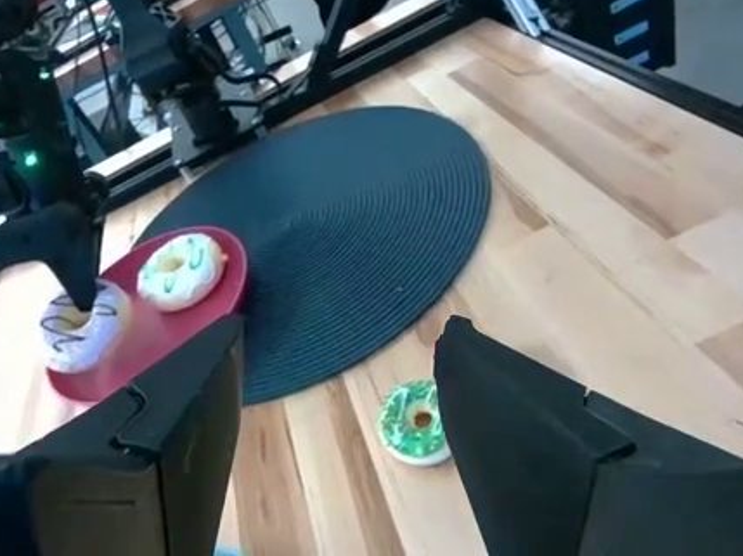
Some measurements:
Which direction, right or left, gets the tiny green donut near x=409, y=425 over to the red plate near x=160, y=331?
Left.
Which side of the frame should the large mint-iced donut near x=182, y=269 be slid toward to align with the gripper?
Right.
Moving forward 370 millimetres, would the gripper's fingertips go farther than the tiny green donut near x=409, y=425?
Yes.
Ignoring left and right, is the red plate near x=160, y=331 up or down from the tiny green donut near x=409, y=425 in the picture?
Up.
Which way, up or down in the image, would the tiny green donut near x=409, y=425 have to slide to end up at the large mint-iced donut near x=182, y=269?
Up.
